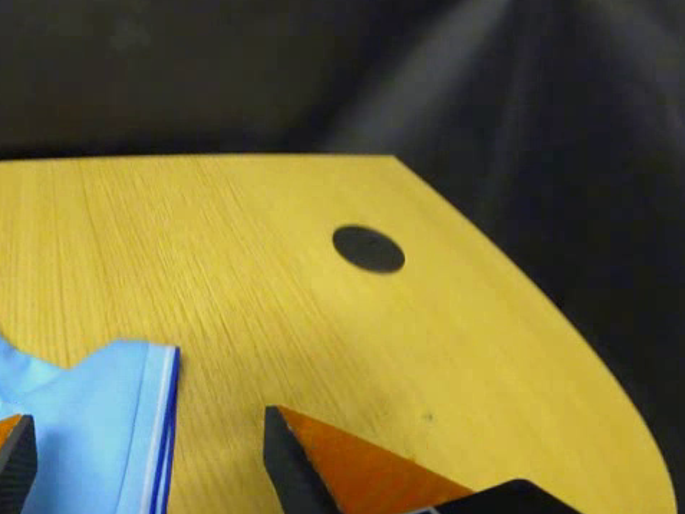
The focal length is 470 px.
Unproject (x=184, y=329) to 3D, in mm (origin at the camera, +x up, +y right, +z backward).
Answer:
(-43, -78, -219)

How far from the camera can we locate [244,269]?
0.895 feet

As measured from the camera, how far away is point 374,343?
26.2cm

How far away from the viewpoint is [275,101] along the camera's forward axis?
15.46 inches

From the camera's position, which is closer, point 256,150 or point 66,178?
point 66,178

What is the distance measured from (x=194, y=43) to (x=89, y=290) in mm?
227

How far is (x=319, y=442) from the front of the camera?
0.127 metres

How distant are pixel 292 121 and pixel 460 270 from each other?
0.221 metres

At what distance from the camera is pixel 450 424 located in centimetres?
23.4

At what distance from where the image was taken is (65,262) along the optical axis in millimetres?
221

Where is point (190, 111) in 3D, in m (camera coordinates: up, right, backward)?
(0.137, -0.120, -0.345)

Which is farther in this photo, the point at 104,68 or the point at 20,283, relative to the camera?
the point at 104,68

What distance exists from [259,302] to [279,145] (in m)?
0.239

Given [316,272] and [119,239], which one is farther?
[316,272]

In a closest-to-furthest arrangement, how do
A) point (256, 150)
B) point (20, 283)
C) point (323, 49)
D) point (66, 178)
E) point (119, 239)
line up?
point (20, 283) → point (119, 239) → point (66, 178) → point (323, 49) → point (256, 150)

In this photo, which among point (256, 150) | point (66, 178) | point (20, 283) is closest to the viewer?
point (20, 283)

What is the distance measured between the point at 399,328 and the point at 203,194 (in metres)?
0.176

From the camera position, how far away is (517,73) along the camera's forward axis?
599mm

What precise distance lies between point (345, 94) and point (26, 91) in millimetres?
305

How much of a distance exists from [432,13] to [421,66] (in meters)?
0.073

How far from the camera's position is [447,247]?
1.253ft

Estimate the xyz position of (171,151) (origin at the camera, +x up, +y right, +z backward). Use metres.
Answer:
(0.103, -0.143, -0.363)

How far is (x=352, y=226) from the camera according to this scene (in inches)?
14.06
